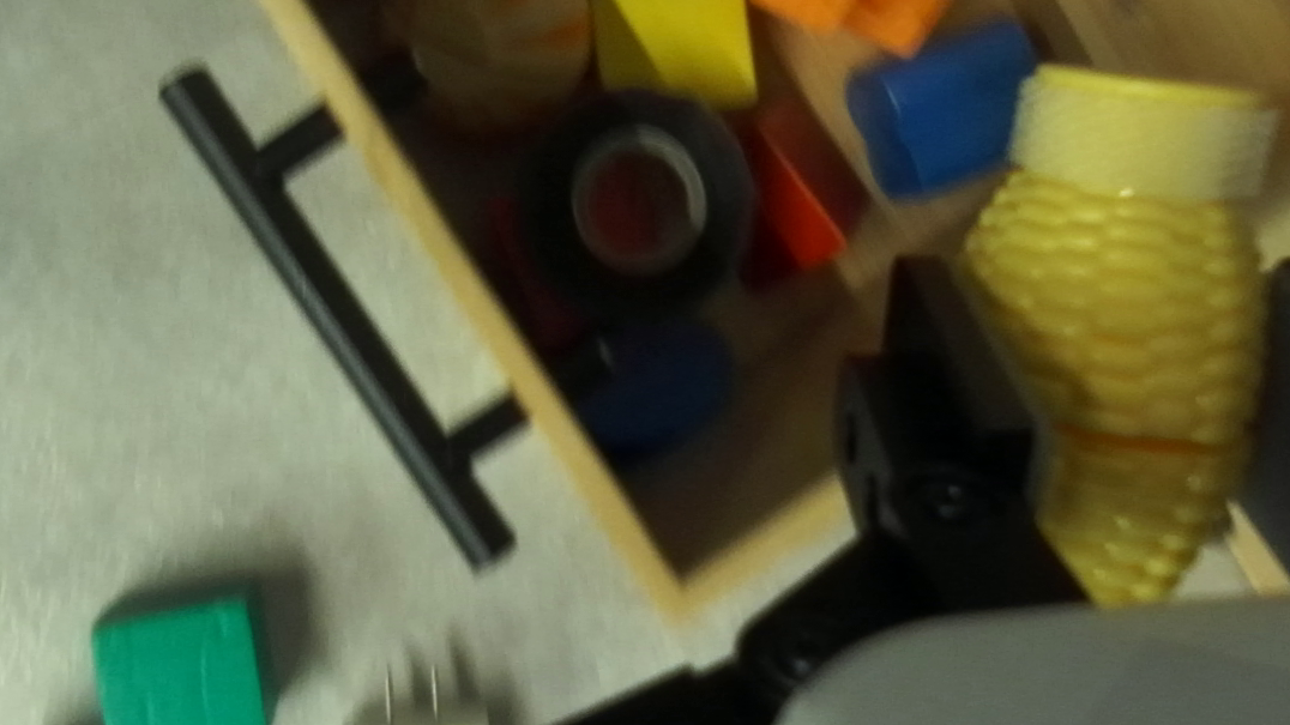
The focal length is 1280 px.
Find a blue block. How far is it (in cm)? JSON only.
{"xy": [944, 110], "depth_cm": 32.9}
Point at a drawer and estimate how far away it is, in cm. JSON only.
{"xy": [408, 200], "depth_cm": 22.3}
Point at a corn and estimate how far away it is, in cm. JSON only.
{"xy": [1127, 297], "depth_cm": 14.3}
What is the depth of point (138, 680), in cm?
33.1
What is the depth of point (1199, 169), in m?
0.146
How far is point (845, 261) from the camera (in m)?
0.359
